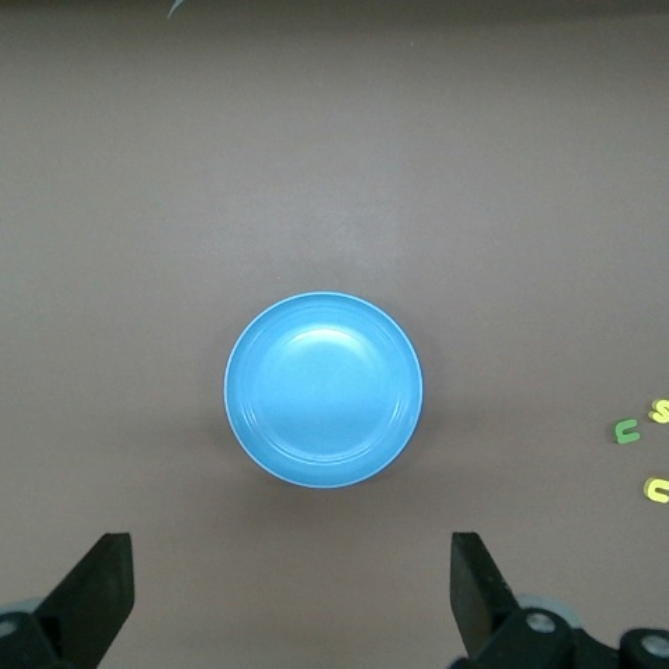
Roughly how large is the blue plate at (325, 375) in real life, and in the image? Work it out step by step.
Real span ≈ 19.6 cm
Edge pixels: (225, 390), (421, 390)
Span in the image = 421 − 225 = 196 px
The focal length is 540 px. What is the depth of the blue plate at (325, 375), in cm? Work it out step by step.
Depth = focal length × real span ÷ span in the image = 540 × 19.6 ÷ 196 = 54.0 cm
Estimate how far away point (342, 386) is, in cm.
55.6
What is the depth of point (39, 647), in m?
0.097
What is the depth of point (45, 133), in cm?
54.7
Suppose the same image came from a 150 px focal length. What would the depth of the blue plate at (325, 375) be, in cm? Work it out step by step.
Depth = focal length × real span ÷ span in the image = 150 × 19.6 ÷ 196 = 15.0 cm
